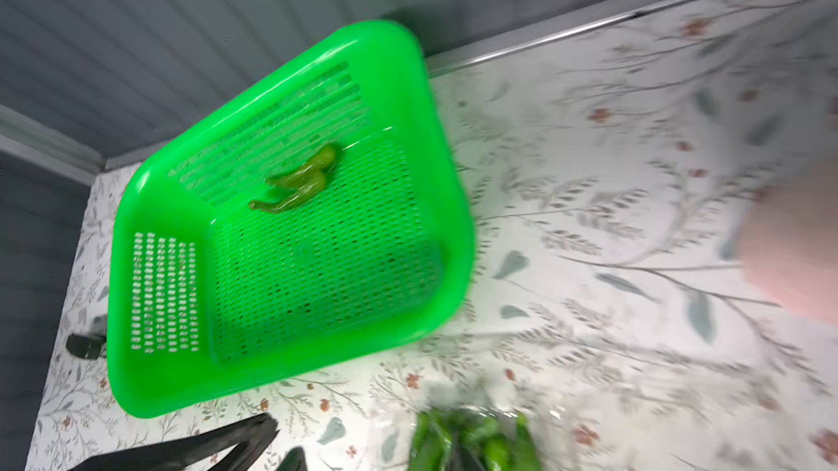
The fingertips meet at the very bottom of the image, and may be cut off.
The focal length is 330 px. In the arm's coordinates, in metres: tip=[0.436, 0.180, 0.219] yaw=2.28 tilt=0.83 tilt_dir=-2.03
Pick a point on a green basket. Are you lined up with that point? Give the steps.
Green basket: pixel (248, 298)
Going straight down, the gripper lands at: (481, 411)
Gap right in the picture ≈ -0.268 m
Gap up in the picture ≈ 0.110 m
Picture right, in the arm's axes = (cos(yaw), sin(yaw)) = (cos(2.28), sin(2.28)) = (-0.651, 0.759)
Picture up, in the arm's axes = (-sin(yaw), cos(yaw)) = (-0.759, -0.651)
Move = gap right × picture right + gap up × picture up = -0.268 × (-0.651, 0.759) + 0.110 × (-0.759, -0.651) = (0.091, -0.275) m
New position = tip + move = (0.436, 0.180) + (0.091, -0.275) = (0.527, -0.095) m
Length of the move = √(0.091² + (-0.275)²) = 0.290 m
Lined up (within 0.02 m)? 0.290 ≥ 0.02, so no
